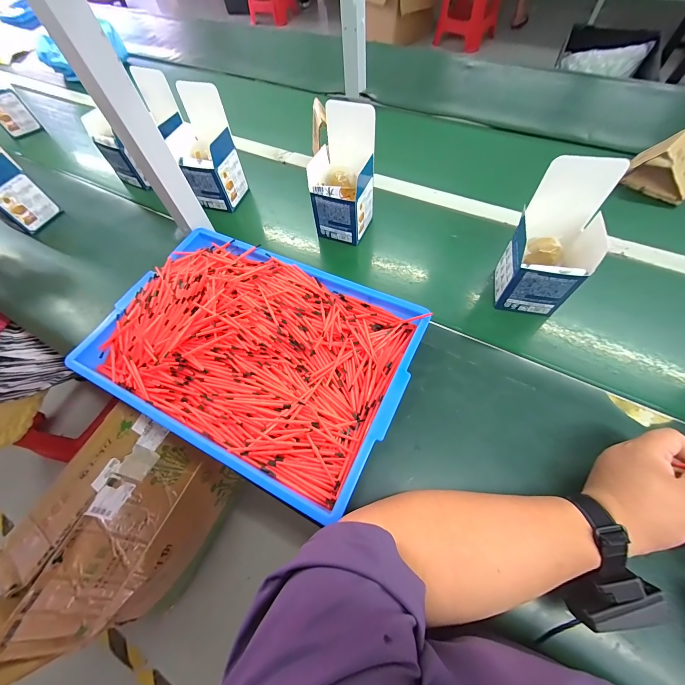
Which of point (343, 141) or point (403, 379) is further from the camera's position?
point (343, 141)

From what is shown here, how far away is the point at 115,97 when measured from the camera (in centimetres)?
36.0

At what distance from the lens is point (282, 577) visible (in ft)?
0.77

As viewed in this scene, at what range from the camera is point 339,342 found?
416mm

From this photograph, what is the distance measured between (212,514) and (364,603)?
0.85 meters

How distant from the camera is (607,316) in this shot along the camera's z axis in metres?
0.65

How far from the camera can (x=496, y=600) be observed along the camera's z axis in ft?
0.81

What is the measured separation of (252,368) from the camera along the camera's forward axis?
39.2 centimetres

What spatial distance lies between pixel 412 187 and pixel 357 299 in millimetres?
343

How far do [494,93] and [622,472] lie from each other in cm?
89.7

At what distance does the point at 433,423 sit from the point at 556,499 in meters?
0.14

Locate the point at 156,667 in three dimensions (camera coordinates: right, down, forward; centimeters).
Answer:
(-50.8, 88.2, 82.8)

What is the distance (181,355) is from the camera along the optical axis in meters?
0.41

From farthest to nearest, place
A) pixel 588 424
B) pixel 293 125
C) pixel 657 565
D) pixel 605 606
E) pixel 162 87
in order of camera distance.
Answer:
pixel 293 125 → pixel 162 87 → pixel 588 424 → pixel 657 565 → pixel 605 606

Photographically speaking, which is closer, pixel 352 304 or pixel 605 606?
pixel 605 606

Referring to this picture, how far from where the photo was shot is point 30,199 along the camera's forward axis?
23.58 inches

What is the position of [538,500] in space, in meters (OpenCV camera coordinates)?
(0.187, 0.151, 0.291)

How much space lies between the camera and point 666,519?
0.838 feet

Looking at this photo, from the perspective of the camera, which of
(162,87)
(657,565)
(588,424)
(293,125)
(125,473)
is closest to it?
(657,565)

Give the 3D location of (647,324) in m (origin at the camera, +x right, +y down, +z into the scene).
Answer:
(0.606, -0.037, 0.604)

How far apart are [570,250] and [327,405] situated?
39.5 cm

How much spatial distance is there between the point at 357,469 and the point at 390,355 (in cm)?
15.0
